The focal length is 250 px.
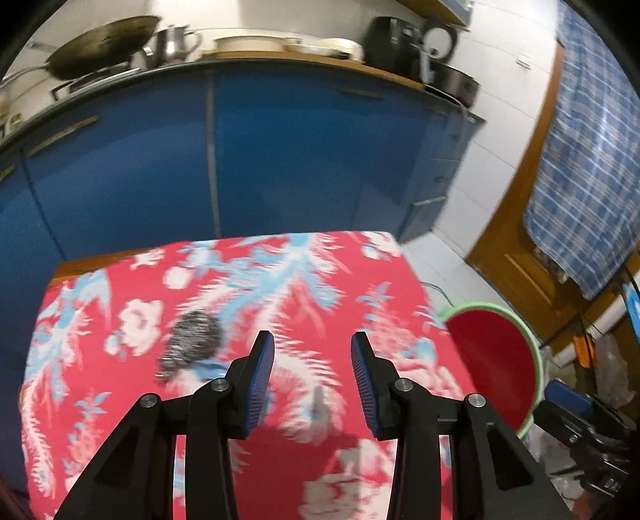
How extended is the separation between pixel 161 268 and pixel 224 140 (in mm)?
289

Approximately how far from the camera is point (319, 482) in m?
0.152

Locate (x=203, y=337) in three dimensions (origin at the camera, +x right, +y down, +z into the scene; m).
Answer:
(-0.096, 0.055, 0.193)

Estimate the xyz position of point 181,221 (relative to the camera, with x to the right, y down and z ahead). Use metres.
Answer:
(-0.292, -0.114, 0.479)

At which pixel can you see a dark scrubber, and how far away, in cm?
[191,344], 18.8 cm

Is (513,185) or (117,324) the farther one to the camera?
(513,185)

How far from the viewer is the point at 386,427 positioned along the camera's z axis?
0.210ft

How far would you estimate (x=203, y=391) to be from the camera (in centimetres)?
7.2

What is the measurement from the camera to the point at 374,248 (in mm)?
354

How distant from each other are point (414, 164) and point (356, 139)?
36.0cm

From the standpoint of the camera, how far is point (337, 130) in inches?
21.37

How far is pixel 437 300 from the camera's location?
105.0cm

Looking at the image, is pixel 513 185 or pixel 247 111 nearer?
pixel 247 111

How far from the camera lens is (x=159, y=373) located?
7.56 inches

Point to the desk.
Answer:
(280, 459)

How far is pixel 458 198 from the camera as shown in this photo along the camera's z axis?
117.8 centimetres

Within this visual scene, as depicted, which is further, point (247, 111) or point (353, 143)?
point (353, 143)

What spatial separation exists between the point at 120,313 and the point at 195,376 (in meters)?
0.129

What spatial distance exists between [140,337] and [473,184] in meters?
1.461
